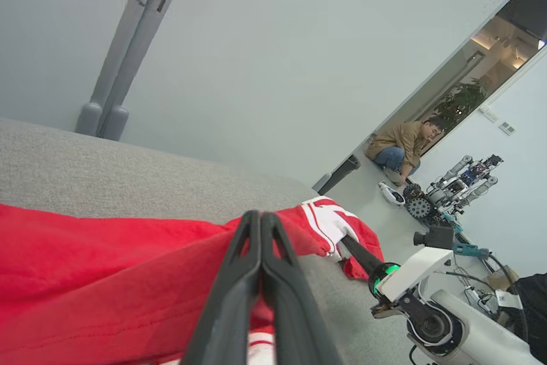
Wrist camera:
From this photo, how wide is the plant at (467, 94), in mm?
334
